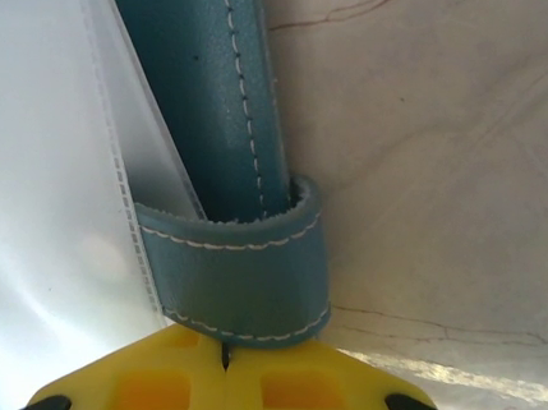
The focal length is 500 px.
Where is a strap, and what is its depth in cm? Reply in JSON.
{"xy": [247, 284], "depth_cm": 6.8}
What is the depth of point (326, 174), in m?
0.075
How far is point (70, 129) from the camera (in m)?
0.071
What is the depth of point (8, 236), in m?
0.084
